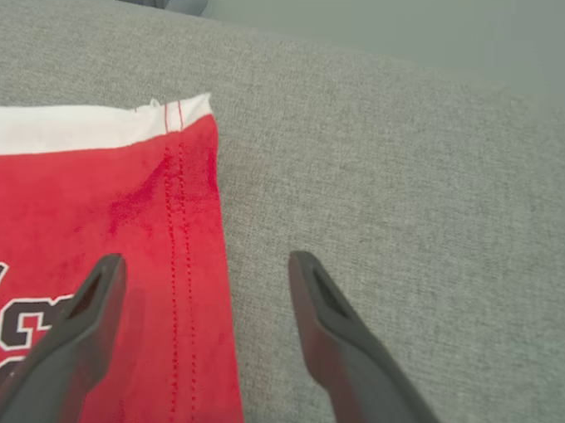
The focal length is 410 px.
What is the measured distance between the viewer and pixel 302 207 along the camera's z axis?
6.75 inches

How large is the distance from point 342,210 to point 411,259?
32 mm

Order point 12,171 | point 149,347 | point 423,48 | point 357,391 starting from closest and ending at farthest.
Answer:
1. point 357,391
2. point 149,347
3. point 12,171
4. point 423,48

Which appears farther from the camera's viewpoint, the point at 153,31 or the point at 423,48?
the point at 423,48

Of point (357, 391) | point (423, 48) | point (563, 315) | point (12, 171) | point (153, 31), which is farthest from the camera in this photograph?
point (423, 48)

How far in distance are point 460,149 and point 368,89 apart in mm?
53

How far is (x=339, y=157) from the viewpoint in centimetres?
19.3

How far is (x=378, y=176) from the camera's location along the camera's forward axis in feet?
0.630

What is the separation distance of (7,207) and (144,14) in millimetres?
150

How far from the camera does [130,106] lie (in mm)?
178

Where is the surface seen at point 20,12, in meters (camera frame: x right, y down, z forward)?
(-0.140, -0.109, 0.202)

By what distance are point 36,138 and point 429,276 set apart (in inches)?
6.27

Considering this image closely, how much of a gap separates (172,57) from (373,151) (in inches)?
4.28

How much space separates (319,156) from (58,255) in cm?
11.7

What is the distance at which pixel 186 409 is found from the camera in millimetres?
107

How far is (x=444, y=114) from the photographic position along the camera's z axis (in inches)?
9.06

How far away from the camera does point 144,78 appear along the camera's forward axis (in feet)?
0.629

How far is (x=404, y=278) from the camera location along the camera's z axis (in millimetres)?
166

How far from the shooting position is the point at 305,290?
0.098m

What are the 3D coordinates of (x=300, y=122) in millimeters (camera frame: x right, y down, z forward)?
(8, -41, 200)

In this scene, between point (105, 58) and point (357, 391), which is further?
point (105, 58)

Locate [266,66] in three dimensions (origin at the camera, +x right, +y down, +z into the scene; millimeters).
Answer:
(-9, -75, 219)

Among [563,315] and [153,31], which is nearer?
[563,315]
